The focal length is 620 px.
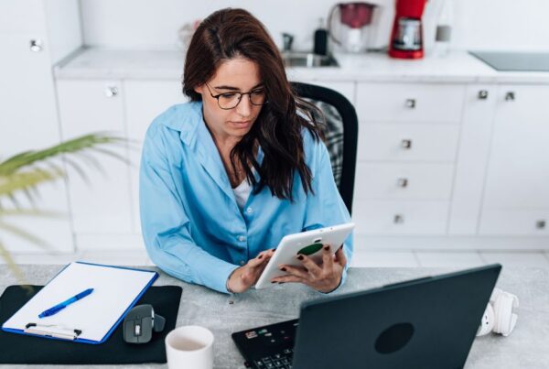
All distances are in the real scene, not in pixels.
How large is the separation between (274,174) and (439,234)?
1713 mm

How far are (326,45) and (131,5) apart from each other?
3.20ft

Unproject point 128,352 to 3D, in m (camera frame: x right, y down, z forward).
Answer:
(-0.27, 0.31, 1.14)

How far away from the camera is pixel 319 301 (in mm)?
853

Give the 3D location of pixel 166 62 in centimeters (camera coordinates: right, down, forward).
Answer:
(-49, -55, 281)

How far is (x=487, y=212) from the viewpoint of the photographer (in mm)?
2947

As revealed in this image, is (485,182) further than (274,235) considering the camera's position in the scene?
Yes

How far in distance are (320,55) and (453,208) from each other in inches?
38.7

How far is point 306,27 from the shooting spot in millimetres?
3135

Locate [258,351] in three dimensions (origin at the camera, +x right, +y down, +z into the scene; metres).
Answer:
(-0.03, 0.30, 1.13)

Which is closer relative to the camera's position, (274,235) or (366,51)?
(274,235)

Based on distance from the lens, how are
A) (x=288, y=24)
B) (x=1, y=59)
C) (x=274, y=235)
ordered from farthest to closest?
(x=288, y=24)
(x=1, y=59)
(x=274, y=235)

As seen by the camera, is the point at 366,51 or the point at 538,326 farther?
the point at 366,51

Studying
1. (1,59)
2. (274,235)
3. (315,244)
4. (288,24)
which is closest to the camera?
(315,244)

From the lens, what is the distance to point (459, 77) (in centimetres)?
267

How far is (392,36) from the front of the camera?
120 inches

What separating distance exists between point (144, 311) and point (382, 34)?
234cm

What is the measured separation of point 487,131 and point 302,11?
107 cm

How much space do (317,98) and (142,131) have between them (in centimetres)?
127

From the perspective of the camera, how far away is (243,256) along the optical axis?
5.23 ft

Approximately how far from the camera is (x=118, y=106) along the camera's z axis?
2.70 meters

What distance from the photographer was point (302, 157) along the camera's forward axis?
1.55m

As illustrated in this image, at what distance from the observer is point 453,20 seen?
3137 mm
